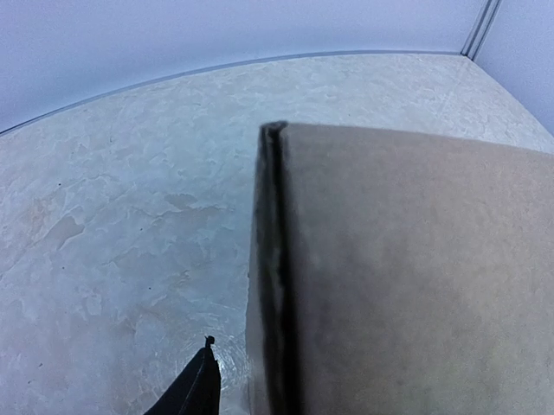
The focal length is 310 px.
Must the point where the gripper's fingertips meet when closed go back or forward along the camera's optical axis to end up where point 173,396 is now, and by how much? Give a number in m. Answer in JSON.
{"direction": "back", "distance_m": 0.031}

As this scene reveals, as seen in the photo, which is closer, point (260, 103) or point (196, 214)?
point (196, 214)

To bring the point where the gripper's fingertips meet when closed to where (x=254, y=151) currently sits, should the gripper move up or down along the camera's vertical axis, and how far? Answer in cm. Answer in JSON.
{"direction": "up", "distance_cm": 10.5}

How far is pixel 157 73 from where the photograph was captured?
1.251 feet

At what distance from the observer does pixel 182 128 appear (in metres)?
0.305

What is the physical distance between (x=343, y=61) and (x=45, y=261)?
17.96 inches

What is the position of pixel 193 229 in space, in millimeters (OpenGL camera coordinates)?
(-68, -17, -239)

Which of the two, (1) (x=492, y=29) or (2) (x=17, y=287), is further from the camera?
(1) (x=492, y=29)

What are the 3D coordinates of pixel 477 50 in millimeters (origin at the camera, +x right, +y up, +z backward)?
(496, 392, -577)

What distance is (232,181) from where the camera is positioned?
270 millimetres

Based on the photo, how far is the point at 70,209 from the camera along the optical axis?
9.28 inches

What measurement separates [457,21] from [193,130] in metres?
0.620

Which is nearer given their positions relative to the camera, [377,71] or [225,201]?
[225,201]

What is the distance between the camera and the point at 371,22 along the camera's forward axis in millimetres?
450

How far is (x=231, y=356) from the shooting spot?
0.186 metres

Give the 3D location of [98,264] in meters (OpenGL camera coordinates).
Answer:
(-0.142, -0.044, -0.211)

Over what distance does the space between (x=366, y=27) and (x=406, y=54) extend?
0.306 ft

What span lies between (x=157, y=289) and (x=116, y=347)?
0.054 metres

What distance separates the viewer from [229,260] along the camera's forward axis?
0.227m

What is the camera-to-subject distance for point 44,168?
259 mm

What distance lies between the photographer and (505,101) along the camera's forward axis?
17.97 inches

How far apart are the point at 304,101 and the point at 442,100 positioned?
0.231m

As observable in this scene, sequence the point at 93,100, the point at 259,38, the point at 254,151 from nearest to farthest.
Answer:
the point at 254,151, the point at 93,100, the point at 259,38

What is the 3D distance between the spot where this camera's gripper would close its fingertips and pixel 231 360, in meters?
0.108

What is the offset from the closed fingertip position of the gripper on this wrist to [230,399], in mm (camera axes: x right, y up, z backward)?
(-32, -73, -75)

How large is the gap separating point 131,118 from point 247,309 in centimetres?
24.7

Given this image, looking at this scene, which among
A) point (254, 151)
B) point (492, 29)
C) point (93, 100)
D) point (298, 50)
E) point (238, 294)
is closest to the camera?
point (238, 294)
